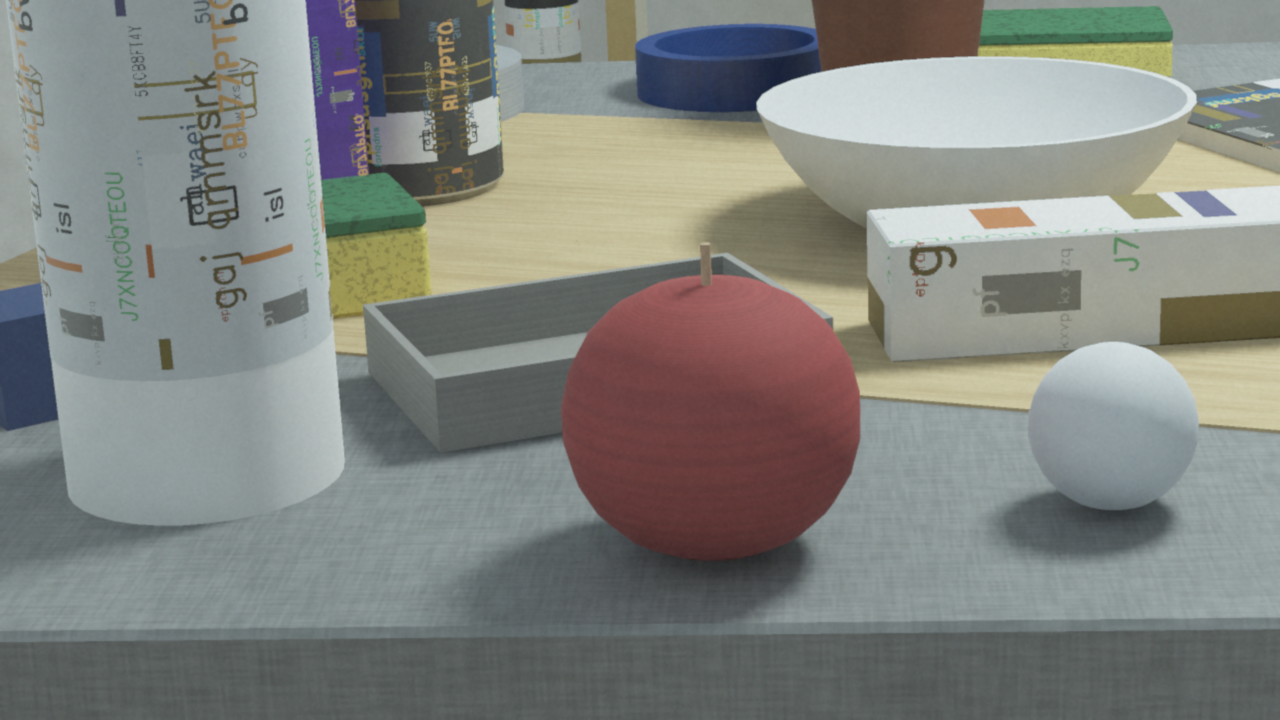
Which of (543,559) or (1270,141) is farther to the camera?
(1270,141)

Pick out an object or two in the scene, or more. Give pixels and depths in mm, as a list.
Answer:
- bowl (974, 118): 922 mm
- ball (1113, 426): 578 mm

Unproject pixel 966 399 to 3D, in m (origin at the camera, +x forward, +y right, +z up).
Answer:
(0.685, 0.095, -0.011)

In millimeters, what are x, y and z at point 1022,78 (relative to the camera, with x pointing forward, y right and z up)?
(921, 149, 110)

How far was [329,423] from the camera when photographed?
2.102ft

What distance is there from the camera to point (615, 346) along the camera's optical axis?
0.559 metres

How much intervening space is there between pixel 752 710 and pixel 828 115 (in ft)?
1.309

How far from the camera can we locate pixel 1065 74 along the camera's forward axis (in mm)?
913

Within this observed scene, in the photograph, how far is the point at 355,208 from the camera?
0.791 meters

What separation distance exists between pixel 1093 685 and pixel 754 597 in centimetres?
8.1

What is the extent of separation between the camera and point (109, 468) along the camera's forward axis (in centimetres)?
62.0

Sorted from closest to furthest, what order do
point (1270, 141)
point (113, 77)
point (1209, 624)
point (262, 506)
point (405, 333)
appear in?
point (1209, 624) → point (113, 77) → point (262, 506) → point (405, 333) → point (1270, 141)

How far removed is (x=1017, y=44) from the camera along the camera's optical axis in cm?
110.8

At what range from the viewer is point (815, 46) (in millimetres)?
1096

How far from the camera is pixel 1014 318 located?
71.8 cm

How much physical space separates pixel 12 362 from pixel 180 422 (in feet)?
0.348

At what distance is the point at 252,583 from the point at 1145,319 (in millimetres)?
294

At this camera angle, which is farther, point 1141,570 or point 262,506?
point 262,506
